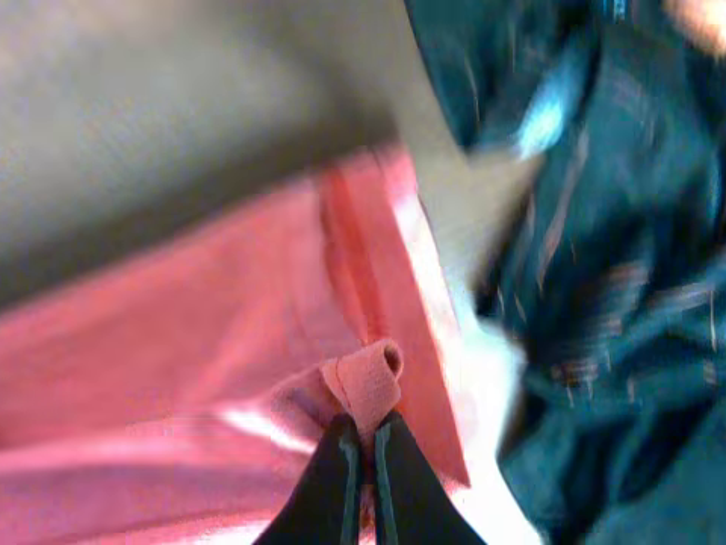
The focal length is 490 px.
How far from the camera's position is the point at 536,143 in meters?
0.18

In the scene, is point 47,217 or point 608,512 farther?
point 608,512

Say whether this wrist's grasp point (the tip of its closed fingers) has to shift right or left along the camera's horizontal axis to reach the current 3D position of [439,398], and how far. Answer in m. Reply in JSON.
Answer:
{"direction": "right", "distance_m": 0.032}

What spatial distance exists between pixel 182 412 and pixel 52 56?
13.6 centimetres

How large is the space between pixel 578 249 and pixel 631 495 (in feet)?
0.37

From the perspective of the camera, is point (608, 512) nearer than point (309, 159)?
No

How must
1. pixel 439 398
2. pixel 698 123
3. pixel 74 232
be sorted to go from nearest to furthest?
pixel 698 123
pixel 74 232
pixel 439 398

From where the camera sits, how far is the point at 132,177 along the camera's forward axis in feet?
0.59

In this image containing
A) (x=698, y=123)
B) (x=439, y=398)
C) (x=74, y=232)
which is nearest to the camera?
(x=698, y=123)

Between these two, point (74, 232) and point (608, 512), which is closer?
point (74, 232)

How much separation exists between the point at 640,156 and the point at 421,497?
16.1 cm

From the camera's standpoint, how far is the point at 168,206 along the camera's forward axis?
0.605 ft

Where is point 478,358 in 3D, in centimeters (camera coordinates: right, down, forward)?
(5.0, 3.7, 21.3)

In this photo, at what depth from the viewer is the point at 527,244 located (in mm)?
189

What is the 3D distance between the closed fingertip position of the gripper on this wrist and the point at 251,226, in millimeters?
109

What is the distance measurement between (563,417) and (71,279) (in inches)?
8.34

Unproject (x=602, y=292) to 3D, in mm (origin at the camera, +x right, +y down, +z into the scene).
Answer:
(91, 8, 185)

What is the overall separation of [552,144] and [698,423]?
0.453ft

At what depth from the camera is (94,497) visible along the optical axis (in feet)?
0.66

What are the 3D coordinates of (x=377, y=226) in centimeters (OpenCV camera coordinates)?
(0.5, -1.7, 17.9)

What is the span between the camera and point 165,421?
7.63 inches

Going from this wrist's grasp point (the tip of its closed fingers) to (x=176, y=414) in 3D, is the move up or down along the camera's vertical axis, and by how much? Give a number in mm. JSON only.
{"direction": "down", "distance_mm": 21}

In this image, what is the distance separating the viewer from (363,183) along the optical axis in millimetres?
176

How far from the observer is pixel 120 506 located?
0.20m

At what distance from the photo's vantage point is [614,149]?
17.6 cm

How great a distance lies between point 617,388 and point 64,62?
0.789ft

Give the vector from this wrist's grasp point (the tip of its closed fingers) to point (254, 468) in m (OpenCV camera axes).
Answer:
(-0.044, 0.046, 0.106)
